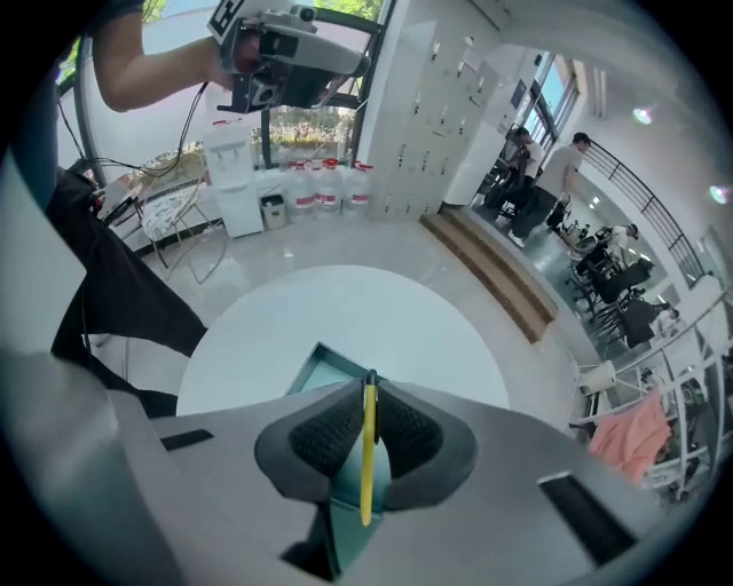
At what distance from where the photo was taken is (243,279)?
1.33 metres

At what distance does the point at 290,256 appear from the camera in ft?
5.33

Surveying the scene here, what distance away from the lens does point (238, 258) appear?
1462mm

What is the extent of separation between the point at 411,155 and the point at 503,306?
2137 mm

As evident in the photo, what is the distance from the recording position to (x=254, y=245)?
5.252ft

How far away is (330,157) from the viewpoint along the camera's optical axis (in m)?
2.13

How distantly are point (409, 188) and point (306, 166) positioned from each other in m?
1.33

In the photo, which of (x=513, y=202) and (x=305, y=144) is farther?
(x=513, y=202)

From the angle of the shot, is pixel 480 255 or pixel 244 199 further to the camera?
pixel 480 255

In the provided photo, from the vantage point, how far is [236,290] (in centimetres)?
125.9

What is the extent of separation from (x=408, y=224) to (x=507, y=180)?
9.410 feet

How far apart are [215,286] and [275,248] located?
68.7 centimetres

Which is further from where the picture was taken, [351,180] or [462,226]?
[462,226]

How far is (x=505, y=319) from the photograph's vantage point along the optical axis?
1.74m

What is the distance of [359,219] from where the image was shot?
2.33m

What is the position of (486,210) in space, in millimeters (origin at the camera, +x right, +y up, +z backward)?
(2516, 1875, -3127)

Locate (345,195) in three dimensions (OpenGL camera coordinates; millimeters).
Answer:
(-324, 1336, -2088)
